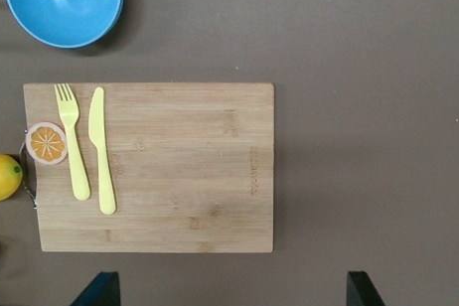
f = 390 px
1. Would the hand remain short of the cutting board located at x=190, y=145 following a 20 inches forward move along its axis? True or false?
false
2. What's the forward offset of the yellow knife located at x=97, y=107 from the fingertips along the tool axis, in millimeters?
around 350 millimeters
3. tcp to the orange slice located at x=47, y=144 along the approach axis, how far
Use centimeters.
around 35.3 centimeters
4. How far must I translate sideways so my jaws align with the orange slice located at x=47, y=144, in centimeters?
27.5 centimeters to the left
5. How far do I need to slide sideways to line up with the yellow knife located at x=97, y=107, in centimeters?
20.3 centimeters to the left
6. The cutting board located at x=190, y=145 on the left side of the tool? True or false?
true
